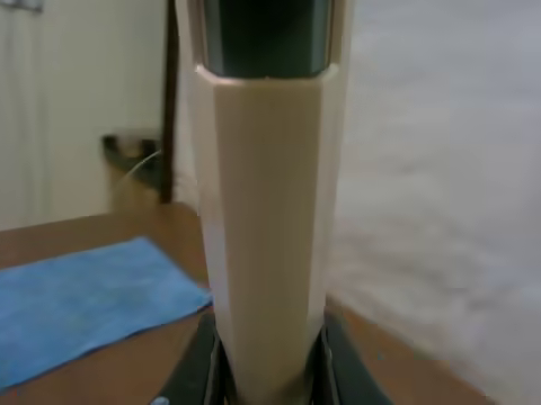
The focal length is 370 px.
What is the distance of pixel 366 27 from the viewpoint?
0.552m

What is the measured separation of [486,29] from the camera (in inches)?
17.13

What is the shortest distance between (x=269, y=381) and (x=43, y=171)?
1.650 meters

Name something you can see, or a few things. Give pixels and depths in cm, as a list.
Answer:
- pipette (264,203): 5.7 cm

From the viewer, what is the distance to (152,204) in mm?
1259

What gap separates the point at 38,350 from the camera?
19.13 inches

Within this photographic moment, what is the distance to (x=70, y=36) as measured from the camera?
1378mm

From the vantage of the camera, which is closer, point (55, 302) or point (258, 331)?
point (258, 331)

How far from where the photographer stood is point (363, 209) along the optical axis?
0.593 metres

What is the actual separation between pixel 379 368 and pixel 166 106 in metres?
0.876

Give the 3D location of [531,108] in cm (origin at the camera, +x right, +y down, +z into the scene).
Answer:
(28.9, -10.4, 41.0)

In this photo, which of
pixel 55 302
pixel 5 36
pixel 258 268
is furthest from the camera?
pixel 5 36

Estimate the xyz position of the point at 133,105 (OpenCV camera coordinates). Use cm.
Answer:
(-60.0, -42.8, 161.3)

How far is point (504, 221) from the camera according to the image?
441mm

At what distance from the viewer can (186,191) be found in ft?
3.398

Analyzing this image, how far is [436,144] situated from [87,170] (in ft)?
4.792

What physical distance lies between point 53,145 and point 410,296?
144.5cm
